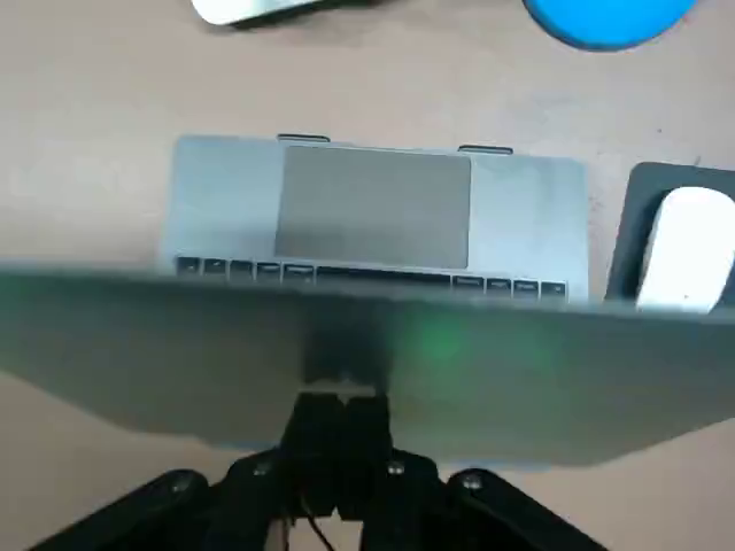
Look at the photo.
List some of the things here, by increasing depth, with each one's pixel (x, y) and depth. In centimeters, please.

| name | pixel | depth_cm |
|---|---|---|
| silver metal device | [497, 220] | 31.7 |
| white computer mouse | [689, 257] | 32.7 |
| dark gray mouse pad | [649, 184] | 34.3 |

